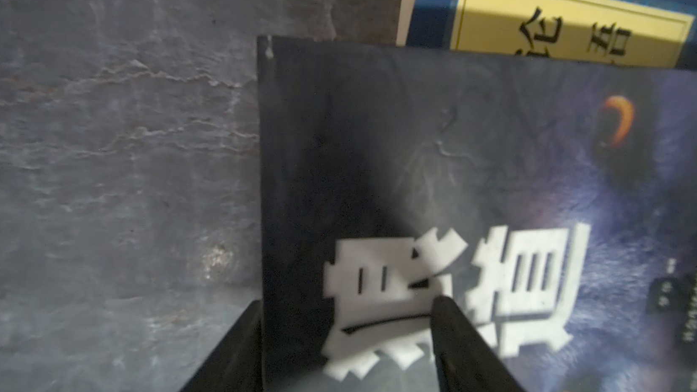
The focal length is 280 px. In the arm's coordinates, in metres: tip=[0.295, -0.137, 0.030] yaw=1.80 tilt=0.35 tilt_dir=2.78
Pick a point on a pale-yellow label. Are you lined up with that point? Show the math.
Pale-yellow label: at (516, 16)
Spot straight below the gripper: (344, 316)
Offset right in the image ≈ 0.056 m
Offset up in the image ≈ 0.091 m
Image right, in the arm's axes = (cos(yaw), sin(yaw)) = (cos(1.80), sin(1.80)) = (-0.227, 0.974)
Image up, in the arm's axes = (-sin(yaw), cos(yaw)) = (-0.974, -0.227)
Move = offset right × image right + offset up × image up = 0.056 × (-0.227, 0.974) + 0.091 × (-0.974, -0.227) = (-0.101, 0.034) m
Target = tip + move = (0.295, -0.137) + (-0.101, 0.034) = (0.194, -0.103) m
Length of the move = √((-0.101)² + 0.034²) = 0.107 m
Lined up (within 0.02 m)? 0.107 ≥ 0.02, so no
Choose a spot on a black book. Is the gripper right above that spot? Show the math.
Black book: at (530, 188)
Spot straight below the gripper: (344, 316)
Offset right in the image ≈ 0.057 m
Offset up in the image ≈ 0.041 m
Image right, in the arm's axes = (cos(yaw), sin(yaw)) = (cos(1.80), sin(1.80)) = (-0.227, 0.974)
Image up, in the arm's axes = (-sin(yaw), cos(yaw)) = (-0.974, -0.227)
Move = offset right × image right + offset up × image up = 0.057 × (-0.227, 0.974) + 0.041 × (-0.974, -0.227) = (-0.053, 0.046) m
Target = tip + move = (0.295, -0.137) + (-0.053, 0.046) = (0.242, -0.091) m
Length of the move = √((-0.053)² + 0.046²) = 0.070 m
Lined up (within 0.02 m)? 0.070 ≥ 0.02, so no
